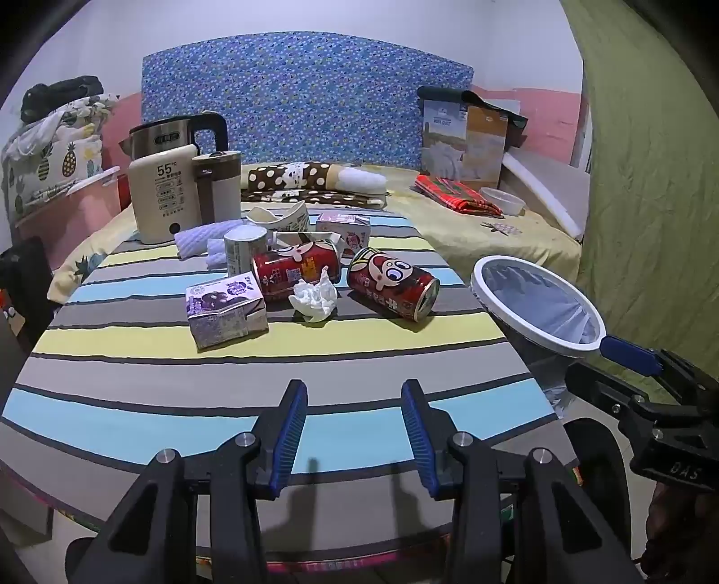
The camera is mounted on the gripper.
[request] Depth-wise, pixel (x=157, y=144) or pixel (x=504, y=269): which comes first?
[reply] pixel (x=157, y=144)
[request] How far into the scene is pixel (x=320, y=322), counting from the camera, in centimetres? Roughly is fine.
[reply] approximately 27 centimetres
[request] does pixel (x=558, y=254) sit closer to the lens than pixel (x=293, y=111) does
[reply] yes
[request] Distance from camera: which is greater, pixel (x=529, y=422) or pixel (x=400, y=282)?
[reply] pixel (x=400, y=282)
